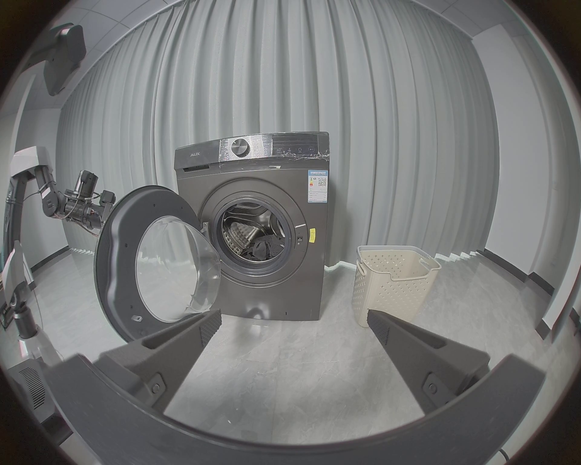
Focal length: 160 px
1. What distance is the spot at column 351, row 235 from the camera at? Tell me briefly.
1.182 m, roughly.
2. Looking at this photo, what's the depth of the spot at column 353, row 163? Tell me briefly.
1.007 m, roughly.
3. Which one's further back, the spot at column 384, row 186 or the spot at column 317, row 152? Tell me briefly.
Probably the spot at column 384, row 186.
